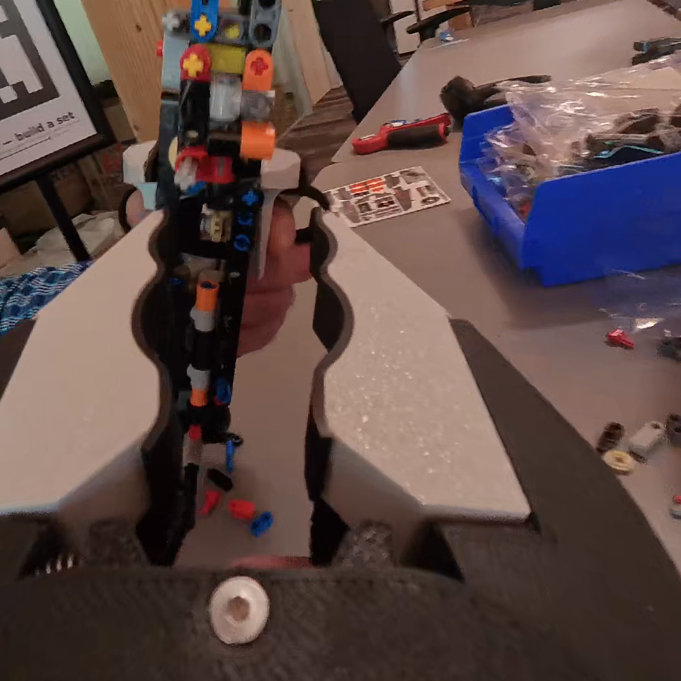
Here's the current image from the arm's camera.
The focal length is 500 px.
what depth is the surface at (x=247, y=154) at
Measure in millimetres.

~116 millimetres

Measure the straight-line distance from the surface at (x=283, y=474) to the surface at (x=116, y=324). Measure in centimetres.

~28.4 centimetres

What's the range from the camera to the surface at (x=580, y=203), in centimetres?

~40.1 centimetres

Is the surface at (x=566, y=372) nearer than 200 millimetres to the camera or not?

no

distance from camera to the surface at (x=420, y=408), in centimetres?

~8.2 centimetres

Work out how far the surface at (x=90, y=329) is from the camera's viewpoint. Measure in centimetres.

~8.3 centimetres

